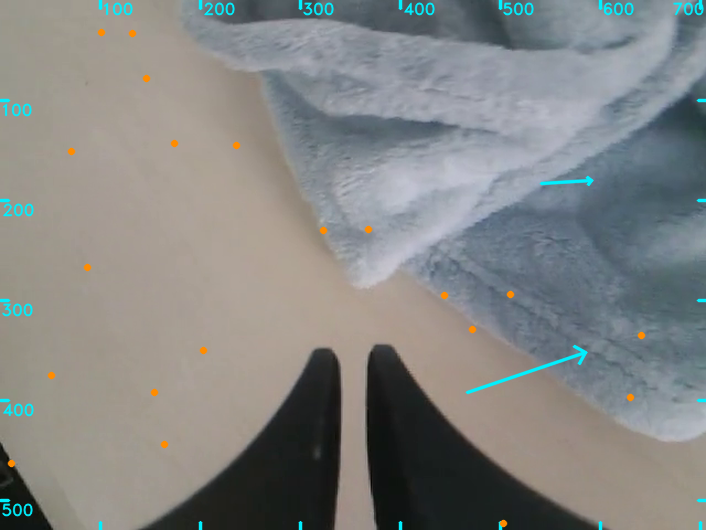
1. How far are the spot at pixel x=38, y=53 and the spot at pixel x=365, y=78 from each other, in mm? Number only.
277
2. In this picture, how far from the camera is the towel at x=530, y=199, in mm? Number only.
218
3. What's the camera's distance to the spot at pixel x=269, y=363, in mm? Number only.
260
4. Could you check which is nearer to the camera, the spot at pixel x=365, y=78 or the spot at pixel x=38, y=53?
spot at pixel x=365, y=78
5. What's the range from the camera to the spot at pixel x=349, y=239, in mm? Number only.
224
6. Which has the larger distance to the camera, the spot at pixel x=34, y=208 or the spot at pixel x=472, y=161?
spot at pixel x=34, y=208
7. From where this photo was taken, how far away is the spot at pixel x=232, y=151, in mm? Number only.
291
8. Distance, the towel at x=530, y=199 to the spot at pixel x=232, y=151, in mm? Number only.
157
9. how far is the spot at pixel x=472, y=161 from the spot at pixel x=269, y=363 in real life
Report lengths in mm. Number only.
139
